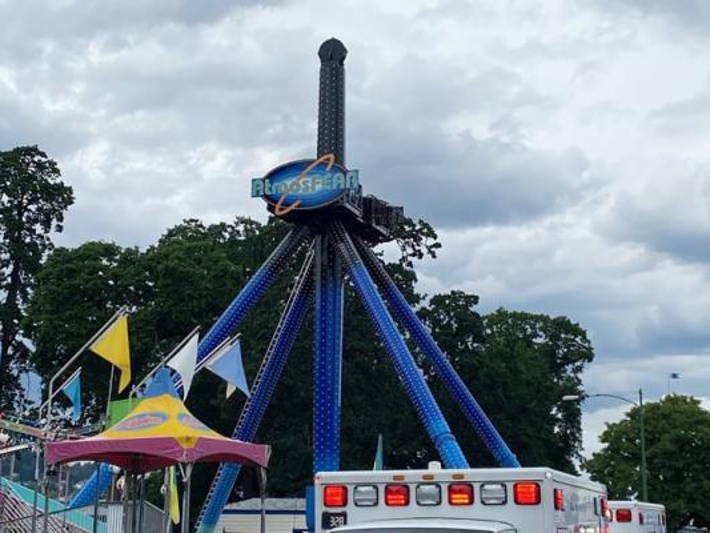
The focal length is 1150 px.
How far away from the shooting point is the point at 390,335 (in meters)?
49.0

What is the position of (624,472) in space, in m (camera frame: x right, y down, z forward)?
(15.90, 12.16, 67.62)

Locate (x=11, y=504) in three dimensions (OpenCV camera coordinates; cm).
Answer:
(-1132, 783, 3804)

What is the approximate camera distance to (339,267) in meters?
51.6

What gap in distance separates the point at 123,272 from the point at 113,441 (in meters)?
42.0

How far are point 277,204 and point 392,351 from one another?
8.24 metres

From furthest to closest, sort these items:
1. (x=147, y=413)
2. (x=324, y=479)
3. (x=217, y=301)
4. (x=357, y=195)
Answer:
(x=217, y=301), (x=357, y=195), (x=147, y=413), (x=324, y=479)

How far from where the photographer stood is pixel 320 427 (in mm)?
48156

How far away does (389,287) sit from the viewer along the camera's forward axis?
52.5m

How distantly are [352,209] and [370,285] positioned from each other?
11.3 ft

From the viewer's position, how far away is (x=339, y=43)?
5458 centimetres

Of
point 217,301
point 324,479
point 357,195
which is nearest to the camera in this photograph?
point 324,479

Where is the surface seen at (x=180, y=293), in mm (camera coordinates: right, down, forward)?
(-9182, 1437, 60632)

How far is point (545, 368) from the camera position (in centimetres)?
7306

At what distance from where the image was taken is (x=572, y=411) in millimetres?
73090

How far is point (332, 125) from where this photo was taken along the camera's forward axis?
53056 millimetres

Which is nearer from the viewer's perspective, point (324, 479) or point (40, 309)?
point (324, 479)

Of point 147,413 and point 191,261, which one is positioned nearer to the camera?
point 147,413

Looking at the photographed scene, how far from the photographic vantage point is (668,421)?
69.4 meters

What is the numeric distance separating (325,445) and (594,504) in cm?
3150

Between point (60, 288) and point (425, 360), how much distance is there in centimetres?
1994

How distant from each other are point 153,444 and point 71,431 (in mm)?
15896

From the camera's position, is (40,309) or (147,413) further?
(40,309)
